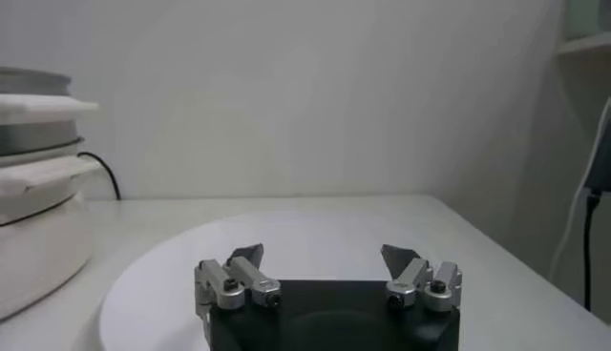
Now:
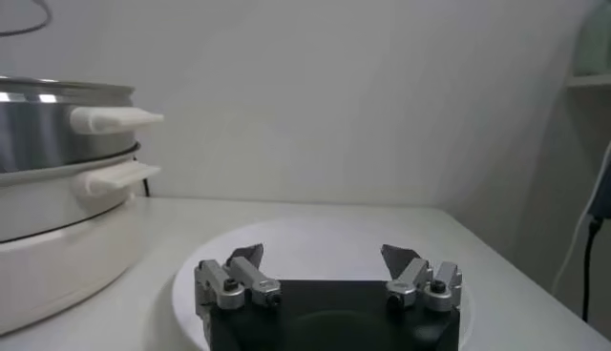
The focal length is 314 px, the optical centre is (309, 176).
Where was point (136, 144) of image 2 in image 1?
[79, 139]
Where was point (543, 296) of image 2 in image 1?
[536, 281]
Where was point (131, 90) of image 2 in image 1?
[64, 78]
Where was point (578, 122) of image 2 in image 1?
[571, 92]
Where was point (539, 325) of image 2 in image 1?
[530, 315]
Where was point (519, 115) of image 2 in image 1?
[508, 88]
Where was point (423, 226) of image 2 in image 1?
[408, 213]
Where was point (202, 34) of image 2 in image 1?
[161, 21]
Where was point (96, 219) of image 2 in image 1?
[20, 223]
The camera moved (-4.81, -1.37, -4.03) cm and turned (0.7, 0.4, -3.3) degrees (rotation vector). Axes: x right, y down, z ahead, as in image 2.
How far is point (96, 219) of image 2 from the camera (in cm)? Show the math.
In image 1: (20, 223)
Lens distortion: small
Without the rotation = (20, 223) rotated by (-0.7, -0.4, 3.3) degrees = (13, 210)
Disparity in x = 13 - 96 = -83 px
Pixels from centre = 13 - 309 = -296 px
Depth = (focal length · move right - pixels from centre · move ahead) / disparity = (314 · (-4.81) - (-296) · (-4.03)) / (-83) = (-1510.34 - 1192.88) / (-83) = -2703.22 / (-83) = 32.6 cm
